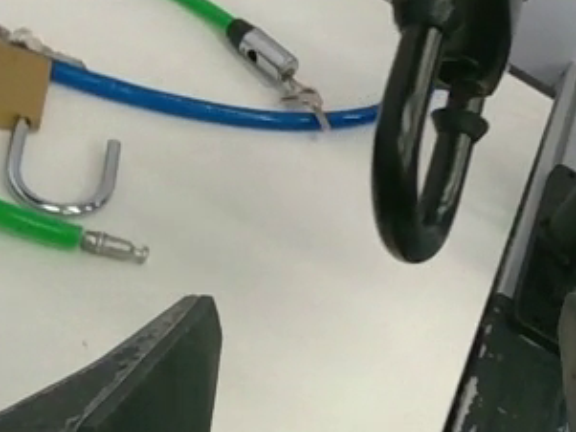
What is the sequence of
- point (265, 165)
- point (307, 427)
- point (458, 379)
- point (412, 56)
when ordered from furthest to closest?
point (265, 165) > point (458, 379) > point (307, 427) > point (412, 56)

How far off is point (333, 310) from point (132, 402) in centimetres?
36.5

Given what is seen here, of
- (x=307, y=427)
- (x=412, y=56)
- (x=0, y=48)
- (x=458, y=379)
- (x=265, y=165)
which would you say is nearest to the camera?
(x=412, y=56)

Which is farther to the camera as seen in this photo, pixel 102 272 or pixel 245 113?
pixel 245 113

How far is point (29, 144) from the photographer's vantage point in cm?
47.2

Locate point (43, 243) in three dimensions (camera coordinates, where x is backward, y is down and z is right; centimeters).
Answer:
(-42.8, 1.4, -11.9)

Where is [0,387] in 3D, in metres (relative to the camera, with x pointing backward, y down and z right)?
(-0.367, 0.072, -0.119)

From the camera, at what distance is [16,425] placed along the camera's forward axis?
0.092 metres

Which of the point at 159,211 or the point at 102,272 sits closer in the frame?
the point at 102,272

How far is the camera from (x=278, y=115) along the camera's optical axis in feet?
1.808

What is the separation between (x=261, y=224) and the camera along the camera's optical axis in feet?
1.606

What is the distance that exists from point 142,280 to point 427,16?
31.2cm

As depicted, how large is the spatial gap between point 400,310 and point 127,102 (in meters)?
0.209

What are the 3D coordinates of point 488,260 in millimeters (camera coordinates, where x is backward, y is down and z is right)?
(-538, 30, 134)

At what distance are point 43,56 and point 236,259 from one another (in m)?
0.167

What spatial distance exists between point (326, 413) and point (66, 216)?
0.167 meters

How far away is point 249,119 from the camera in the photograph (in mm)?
542

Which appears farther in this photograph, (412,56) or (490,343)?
(490,343)

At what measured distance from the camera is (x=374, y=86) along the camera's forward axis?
2.095 ft

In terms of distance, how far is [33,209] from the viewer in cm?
43.9

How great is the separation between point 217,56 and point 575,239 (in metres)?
0.278

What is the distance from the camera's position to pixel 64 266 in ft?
1.384

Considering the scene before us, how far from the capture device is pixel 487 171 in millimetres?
615
